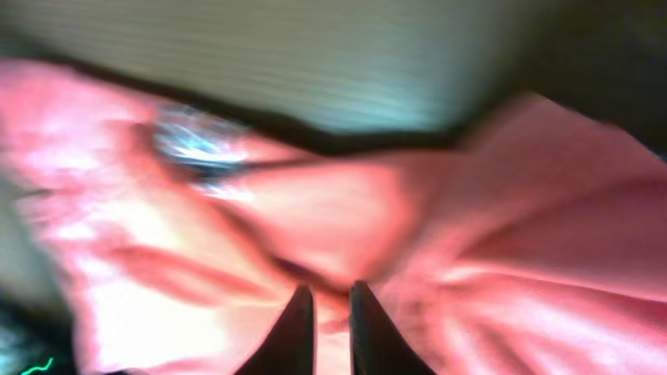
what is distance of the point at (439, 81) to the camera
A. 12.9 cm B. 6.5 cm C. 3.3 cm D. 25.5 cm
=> A.
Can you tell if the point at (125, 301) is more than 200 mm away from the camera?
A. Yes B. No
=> A.
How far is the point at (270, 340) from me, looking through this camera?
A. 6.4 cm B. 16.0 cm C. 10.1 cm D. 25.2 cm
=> A.
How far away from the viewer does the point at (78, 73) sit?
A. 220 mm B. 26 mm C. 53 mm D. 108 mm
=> A.
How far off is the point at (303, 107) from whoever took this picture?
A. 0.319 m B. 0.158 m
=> B.
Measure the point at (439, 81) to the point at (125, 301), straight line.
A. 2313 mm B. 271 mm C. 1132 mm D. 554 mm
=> B.
